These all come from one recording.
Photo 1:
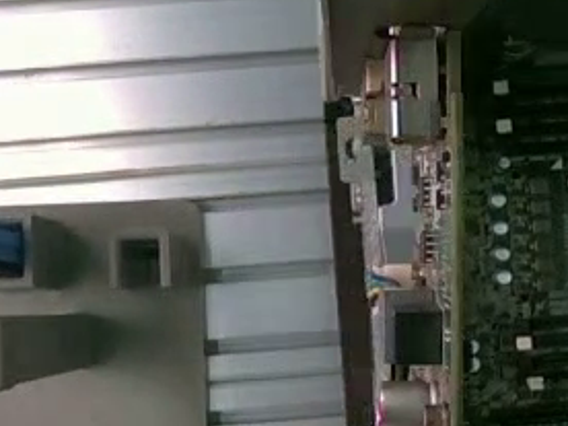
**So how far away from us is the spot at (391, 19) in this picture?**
Its depth is about 119 mm.

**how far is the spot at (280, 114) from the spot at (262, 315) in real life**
I'd say 114 mm.

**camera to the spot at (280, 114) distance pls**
Around 466 mm.

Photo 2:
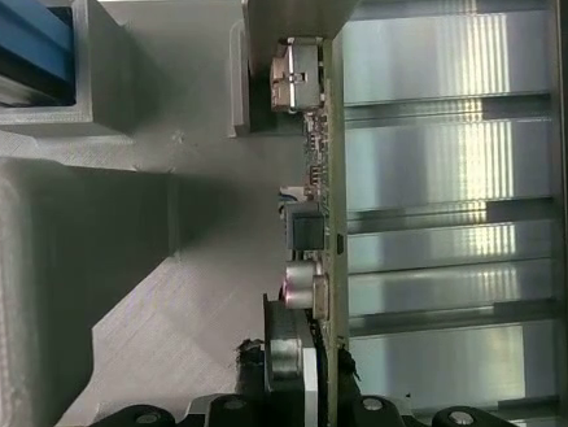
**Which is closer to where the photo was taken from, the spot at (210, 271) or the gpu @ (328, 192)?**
The gpu @ (328, 192) is in front.

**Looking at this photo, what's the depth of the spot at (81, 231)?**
I'd say 60 mm.

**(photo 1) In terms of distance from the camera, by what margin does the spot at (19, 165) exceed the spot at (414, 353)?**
It's 341 mm deeper.

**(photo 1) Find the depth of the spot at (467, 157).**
436 mm or so.

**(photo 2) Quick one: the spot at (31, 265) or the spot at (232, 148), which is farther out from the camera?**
The spot at (232, 148), by depth.

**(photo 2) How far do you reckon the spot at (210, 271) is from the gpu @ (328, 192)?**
My estimate is 85 mm.

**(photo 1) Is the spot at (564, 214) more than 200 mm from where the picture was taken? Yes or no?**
Yes

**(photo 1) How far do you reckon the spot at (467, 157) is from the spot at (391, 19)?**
About 328 mm.

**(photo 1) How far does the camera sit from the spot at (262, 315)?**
Close to 454 mm.

